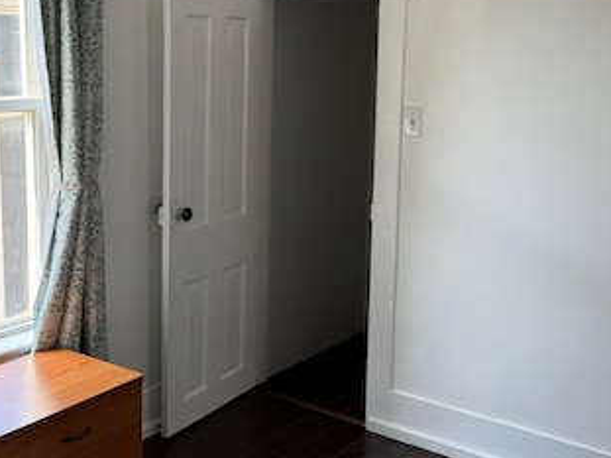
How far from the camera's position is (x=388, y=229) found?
3.58 metres

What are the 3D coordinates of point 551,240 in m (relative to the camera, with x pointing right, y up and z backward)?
(0.90, -0.04, -3.16)

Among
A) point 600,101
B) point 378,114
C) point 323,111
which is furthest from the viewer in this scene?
point 323,111

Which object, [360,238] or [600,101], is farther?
[360,238]

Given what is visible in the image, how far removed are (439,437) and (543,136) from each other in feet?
4.28

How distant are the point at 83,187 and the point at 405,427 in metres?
1.66

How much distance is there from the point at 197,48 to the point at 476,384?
1726mm

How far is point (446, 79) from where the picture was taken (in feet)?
10.9

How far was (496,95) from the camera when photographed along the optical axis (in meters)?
3.21

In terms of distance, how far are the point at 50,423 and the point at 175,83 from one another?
1.38 m

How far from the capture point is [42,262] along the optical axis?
310 cm

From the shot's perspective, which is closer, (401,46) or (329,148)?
(401,46)

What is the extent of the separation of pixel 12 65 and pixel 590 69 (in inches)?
77.7

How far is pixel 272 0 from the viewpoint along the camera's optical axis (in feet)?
12.6

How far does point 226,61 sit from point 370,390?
1514 millimetres

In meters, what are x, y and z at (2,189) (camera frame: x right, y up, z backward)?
(-1.02, 0.14, -2.98)

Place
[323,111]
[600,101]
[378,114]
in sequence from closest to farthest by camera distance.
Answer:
1. [600,101]
2. [378,114]
3. [323,111]

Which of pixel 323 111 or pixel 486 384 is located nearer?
pixel 486 384

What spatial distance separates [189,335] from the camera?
365 centimetres

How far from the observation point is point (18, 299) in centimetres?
311

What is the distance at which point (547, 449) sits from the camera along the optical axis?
3283 millimetres

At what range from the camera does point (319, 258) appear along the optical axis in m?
4.56

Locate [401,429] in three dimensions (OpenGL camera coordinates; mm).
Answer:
(404, -835, -3660)
